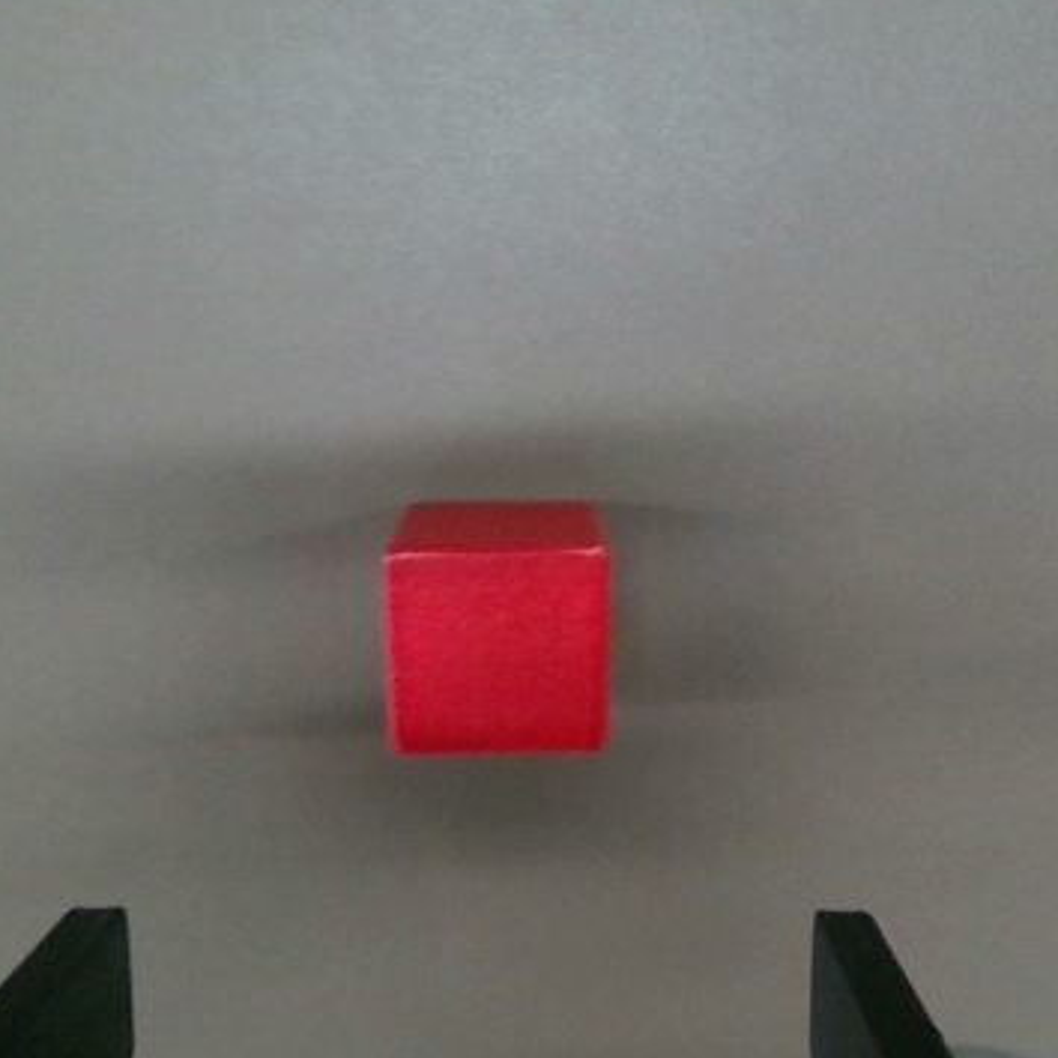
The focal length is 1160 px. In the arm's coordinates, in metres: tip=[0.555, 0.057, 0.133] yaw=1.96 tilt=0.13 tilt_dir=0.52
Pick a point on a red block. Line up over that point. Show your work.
Red block: at (494, 584)
Spot straight below the gripper: (492, 696)
Error right in the picture ≈ 0.001 m
Error up in the picture ≈ 0.024 m
Picture right, in the arm's axes = (cos(yaw), sin(yaw)) = (cos(1.96), sin(1.96)) = (-0.379, 0.925)
Picture up, in the arm's axes = (-sin(yaw), cos(yaw)) = (-0.925, -0.379)
Move = error right · picture right + error up · picture up = 0.001 · (-0.379, 0.925) + 0.024 · (-0.925, -0.379) = (-0.023, -0.008) m
Goal = tip + move = (0.555, 0.057) + (-0.023, -0.008) = (0.532, 0.049) m
Length of the move = √((-0.023)² + (-0.008)²) = 0.024 m
Lined up already (within 0.02 m)? 0.024 ≥ 0.02, so no
